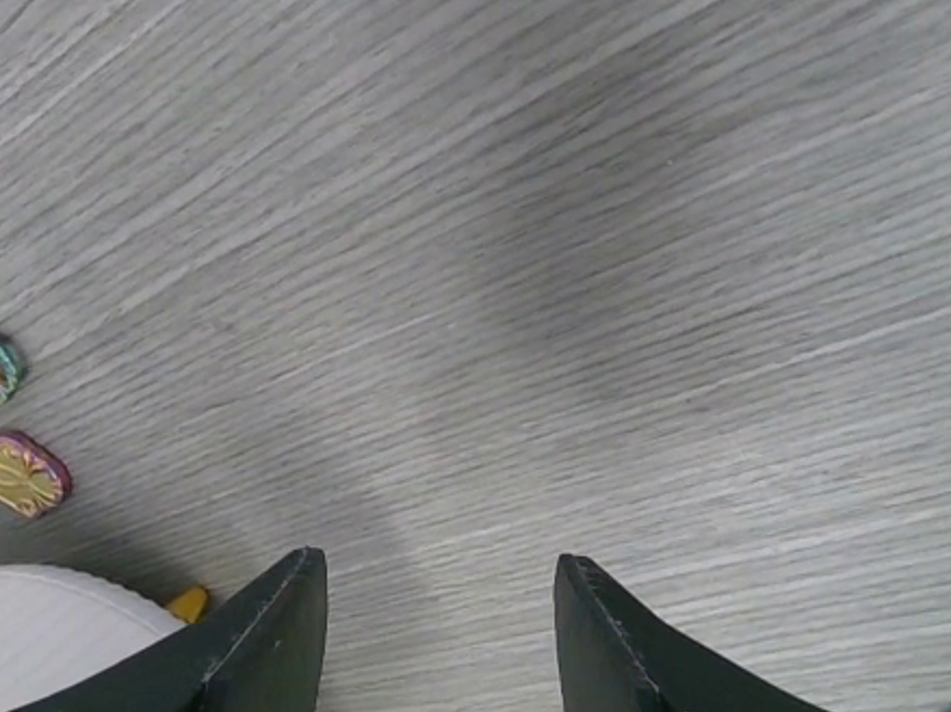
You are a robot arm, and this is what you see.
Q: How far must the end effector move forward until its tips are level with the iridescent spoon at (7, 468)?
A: 7.2 cm.
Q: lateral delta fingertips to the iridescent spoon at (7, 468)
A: Left by 12.5 cm.
